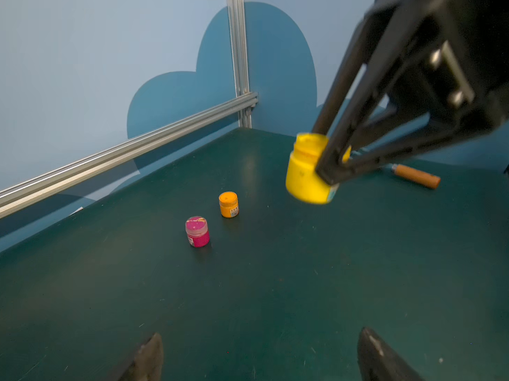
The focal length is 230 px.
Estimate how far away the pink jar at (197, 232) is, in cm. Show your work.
True span ≈ 4.6 cm
Edges: (194, 216), (200, 247)
Span in pixels = sqrt((200 - 194)^2 + (247 - 216)^2) = 32 px
Depth = focal length * true span / span in pixels = 230 * 4.6 / 32 = 33.1 cm
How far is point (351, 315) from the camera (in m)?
0.27
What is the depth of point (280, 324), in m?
0.27
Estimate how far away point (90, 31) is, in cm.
41.7
